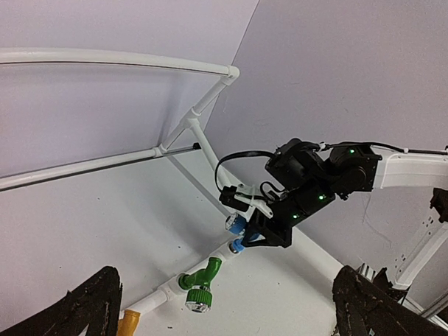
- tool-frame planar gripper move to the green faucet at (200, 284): left 4.5 cm, down 23.6 cm
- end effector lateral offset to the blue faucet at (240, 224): right 2.0 cm
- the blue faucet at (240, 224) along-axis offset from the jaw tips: 29.5 cm
